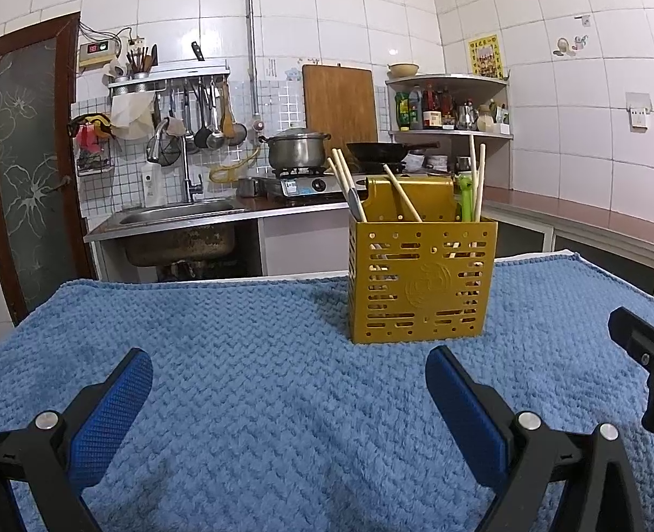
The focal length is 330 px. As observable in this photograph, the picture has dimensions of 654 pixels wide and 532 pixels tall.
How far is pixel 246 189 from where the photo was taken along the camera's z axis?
5.045 ft

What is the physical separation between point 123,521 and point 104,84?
1735 mm

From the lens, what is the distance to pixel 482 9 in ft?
4.728

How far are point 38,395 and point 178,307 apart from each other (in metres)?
0.228

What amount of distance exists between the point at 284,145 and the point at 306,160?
10.8cm

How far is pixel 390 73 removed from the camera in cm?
174.9

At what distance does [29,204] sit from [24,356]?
1.540m

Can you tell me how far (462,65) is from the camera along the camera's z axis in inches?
69.79

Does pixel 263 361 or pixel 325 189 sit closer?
pixel 263 361

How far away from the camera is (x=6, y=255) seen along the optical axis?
3.804ft

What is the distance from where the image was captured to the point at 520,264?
56.0 centimetres

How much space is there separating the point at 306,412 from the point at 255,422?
0.133 ft

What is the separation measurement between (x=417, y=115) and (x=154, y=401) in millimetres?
1922

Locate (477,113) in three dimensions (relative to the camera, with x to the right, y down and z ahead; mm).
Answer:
(860, -831, 1584)

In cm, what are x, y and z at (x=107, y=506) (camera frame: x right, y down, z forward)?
(-13.2, 15.7, 13.5)

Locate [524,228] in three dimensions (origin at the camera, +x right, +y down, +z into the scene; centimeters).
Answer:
(77.0, -13.9, 112.4)

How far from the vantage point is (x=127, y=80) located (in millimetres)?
1141

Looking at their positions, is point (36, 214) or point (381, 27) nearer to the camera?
point (36, 214)

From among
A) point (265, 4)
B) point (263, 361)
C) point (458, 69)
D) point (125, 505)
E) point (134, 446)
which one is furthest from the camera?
point (458, 69)

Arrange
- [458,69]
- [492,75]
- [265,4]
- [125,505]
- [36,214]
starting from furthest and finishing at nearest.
[458,69] → [492,75] → [265,4] → [36,214] → [125,505]

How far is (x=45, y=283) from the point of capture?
1320 mm

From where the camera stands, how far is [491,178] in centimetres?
180.9

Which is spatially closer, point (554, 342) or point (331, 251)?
point (554, 342)
